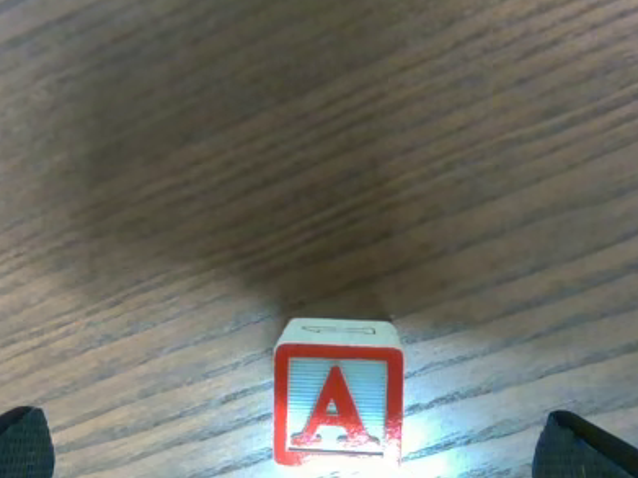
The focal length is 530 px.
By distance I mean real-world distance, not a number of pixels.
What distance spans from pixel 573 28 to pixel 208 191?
0.355 ft

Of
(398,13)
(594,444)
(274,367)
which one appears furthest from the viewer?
(398,13)

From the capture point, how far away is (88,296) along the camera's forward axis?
15.3cm

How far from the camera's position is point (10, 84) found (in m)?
0.15

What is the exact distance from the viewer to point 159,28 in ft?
0.49

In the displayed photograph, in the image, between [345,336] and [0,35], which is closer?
[345,336]

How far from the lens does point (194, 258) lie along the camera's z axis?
0.498 ft

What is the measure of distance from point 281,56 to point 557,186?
0.08 metres

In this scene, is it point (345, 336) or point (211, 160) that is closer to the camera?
point (345, 336)

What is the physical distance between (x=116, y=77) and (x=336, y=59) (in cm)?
6.4

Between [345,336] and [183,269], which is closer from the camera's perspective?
[345,336]

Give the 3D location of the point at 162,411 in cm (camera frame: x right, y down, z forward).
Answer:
(-4.7, 5.1, 15.4)

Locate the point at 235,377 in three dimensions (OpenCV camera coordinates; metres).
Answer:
(-0.024, 0.040, 0.152)

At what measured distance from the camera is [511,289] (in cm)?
14.8

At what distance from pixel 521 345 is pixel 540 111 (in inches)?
2.50

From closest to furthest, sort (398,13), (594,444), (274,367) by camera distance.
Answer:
(594,444), (274,367), (398,13)

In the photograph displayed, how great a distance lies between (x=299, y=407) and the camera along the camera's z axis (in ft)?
0.39

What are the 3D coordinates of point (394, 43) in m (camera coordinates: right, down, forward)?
(0.020, -0.054, 0.147)

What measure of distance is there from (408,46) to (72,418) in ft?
0.48

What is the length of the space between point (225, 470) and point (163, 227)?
0.07 m

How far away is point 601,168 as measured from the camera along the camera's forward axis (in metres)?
0.15

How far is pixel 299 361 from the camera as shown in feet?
0.39

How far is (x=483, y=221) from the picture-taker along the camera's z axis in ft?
0.48
